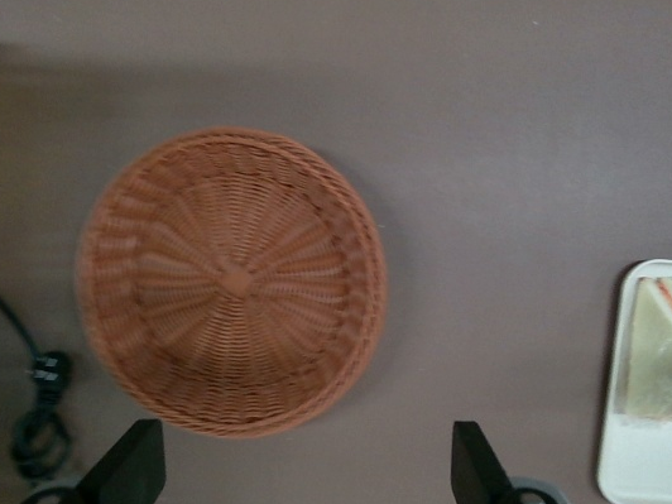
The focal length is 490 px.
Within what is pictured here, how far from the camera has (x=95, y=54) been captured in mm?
513

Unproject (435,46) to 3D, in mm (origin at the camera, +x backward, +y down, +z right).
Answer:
(-495, -206, 100)

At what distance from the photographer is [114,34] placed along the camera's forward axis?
51.1 cm

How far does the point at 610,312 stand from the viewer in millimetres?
501

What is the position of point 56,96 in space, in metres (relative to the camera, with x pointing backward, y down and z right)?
(-0.517, -0.160, -0.289)

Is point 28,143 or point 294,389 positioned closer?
point 294,389

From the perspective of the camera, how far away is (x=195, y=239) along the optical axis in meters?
0.505

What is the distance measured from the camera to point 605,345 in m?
0.503

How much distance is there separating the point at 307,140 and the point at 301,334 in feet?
0.649

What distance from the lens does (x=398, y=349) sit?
1.684 feet

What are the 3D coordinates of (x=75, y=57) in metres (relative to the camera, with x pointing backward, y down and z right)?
(-0.514, -0.199, -0.267)

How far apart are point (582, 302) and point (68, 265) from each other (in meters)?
0.543

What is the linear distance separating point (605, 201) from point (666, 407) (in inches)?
8.42

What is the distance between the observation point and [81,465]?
53.7 centimetres

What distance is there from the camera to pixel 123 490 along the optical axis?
120mm

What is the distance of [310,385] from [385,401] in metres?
0.090

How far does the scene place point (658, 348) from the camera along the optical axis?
475 millimetres

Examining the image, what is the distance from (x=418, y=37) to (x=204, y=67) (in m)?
0.219

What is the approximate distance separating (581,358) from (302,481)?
0.328m

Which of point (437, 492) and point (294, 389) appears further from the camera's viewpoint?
point (437, 492)
